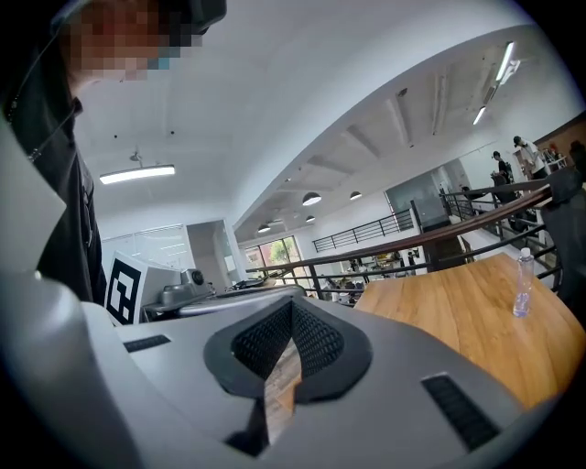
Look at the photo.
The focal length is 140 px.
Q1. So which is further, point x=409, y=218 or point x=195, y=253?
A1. point x=409, y=218

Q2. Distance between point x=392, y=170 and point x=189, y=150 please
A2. ~23.1 feet

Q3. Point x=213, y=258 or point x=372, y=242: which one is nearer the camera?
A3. point x=213, y=258

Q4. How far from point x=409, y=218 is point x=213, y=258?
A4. ~26.5 feet

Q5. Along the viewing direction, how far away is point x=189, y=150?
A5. ~7.1 feet

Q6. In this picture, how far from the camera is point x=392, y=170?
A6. ~16.5 feet

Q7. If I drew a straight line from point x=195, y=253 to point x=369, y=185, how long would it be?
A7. ~25.3 feet

